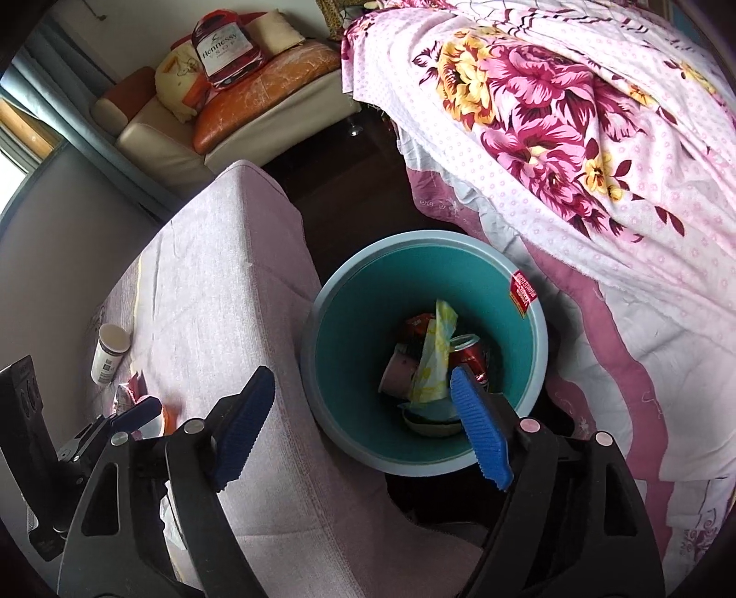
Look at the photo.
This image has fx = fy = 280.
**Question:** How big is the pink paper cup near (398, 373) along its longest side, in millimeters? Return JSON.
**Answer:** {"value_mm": 62}

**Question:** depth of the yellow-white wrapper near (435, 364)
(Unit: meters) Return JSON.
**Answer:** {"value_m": 0.350}

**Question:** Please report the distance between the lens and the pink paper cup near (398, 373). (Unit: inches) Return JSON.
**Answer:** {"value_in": 14.9}

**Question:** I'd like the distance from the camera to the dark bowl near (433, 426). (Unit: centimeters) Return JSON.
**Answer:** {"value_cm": 31.8}

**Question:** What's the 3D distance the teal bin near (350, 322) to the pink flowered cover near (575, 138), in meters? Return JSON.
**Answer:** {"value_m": 0.300}

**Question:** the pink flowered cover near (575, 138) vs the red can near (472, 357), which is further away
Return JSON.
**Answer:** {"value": "red can"}

